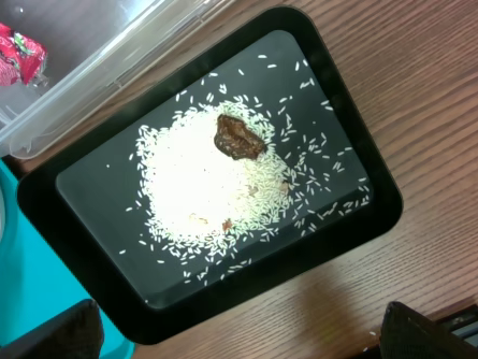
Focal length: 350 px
- max dimension of the black tray at <76, 194>: 279mm
- the black tray at <76, 194> physical width: 196mm
- Euclidean the red-and-silver wrapper at <12, 54>–the black tray at <76, 194>: 128mm
- farther from camera (the black tray at <76, 194> vs the red-and-silver wrapper): the black tray
